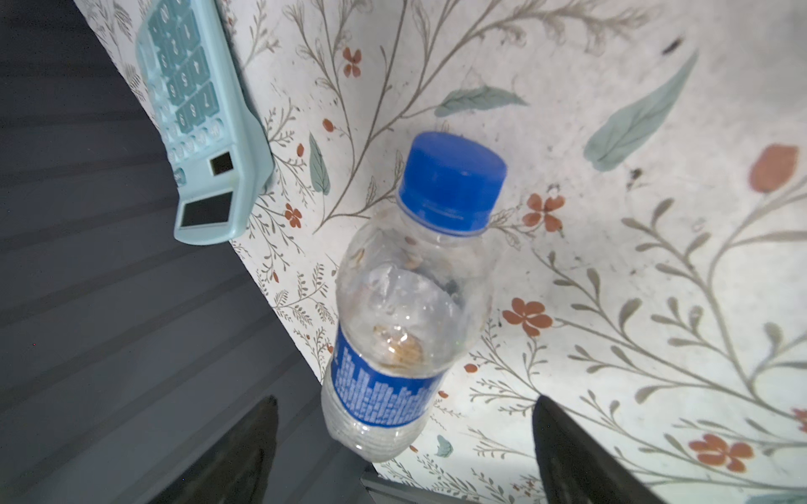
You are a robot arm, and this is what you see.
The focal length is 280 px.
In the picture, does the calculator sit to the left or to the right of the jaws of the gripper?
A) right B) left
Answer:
B
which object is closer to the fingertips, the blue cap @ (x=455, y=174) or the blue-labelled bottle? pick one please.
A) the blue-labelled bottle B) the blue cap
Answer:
A
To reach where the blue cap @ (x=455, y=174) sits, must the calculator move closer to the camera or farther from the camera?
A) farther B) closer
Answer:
B
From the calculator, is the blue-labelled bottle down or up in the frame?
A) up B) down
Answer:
B
